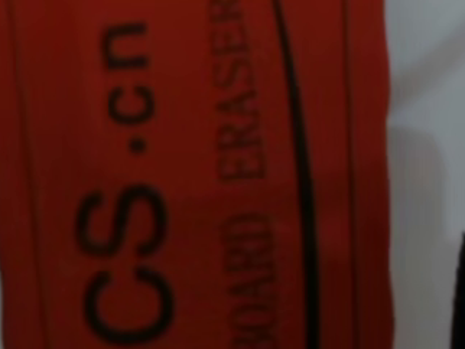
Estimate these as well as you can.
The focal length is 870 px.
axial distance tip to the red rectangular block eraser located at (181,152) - 0.6cm.
